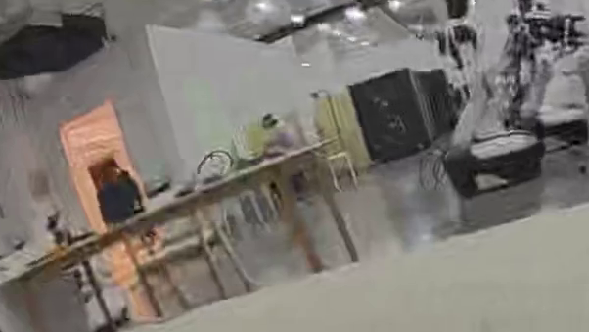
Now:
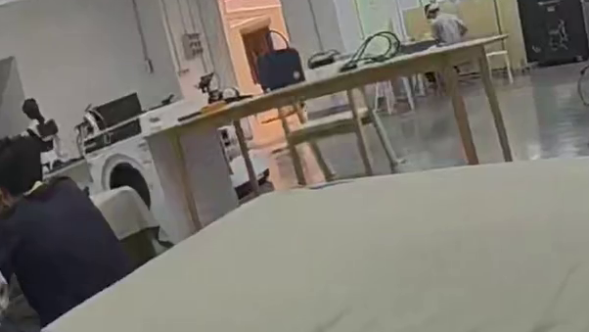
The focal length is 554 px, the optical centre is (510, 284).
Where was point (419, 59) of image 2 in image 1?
[261, 171]
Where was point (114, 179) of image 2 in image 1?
out of view
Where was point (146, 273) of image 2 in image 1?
out of view
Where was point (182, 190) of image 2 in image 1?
out of view
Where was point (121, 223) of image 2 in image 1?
out of view
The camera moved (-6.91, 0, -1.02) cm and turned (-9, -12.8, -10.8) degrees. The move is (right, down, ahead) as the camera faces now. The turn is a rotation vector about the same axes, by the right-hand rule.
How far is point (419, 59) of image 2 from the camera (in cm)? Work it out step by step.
Match in image 1: (261, 171)
Lens distortion: too large to triangulate
Depth by eye ≈ 198.0 cm
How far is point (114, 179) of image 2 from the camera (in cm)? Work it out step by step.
Match in image 1: out of view, so can't triangulate
Depth by eye ≈ 254.6 cm
